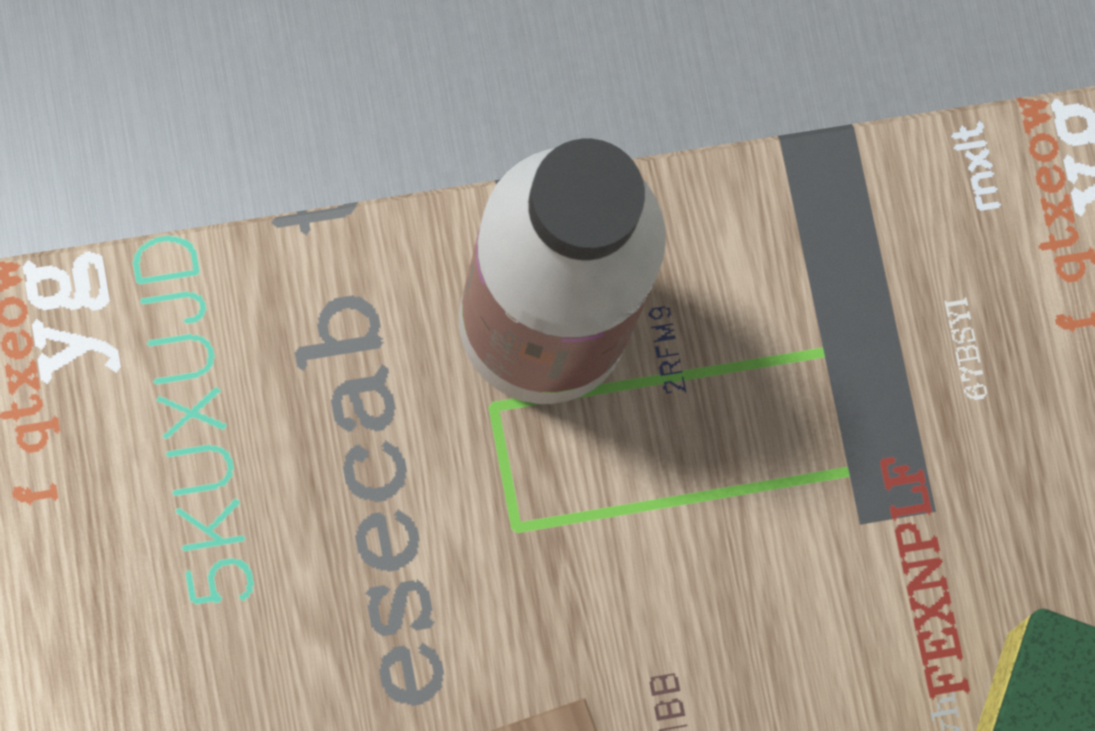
[request] For this image, is the camera closer to the surface at [488, 169] or not, when compared with the surface at [580, 151]? Yes or no?
[reply] No.
[request] Please determine how far apart the surface at [506, 326] and the bottle at [560, 271] are. In centimeters, please.
[reply] 4.7 centimetres.
[request] Which lies at a shorter distance from the camera: the surface at [490, 317] or the surface at [893, 18]?
[reply] The surface at [490, 317].
[request] Tell me the distance between the camera and the bottle at [560, 271]. In centimeters, please.
[reply] 101.8 centimetres.
[request] Depth to the surface at [297, 12], please. In centimeters, please.
[reply] 208.2 centimetres.
[request] How far from the surface at [488, 169] is the surface at [490, 317] (centimeters)?
[reply] 100.7 centimetres.
[request] Quick one: depth of the surface at [665, 266] (centimeters)?
[reply] 114.1 centimetres.
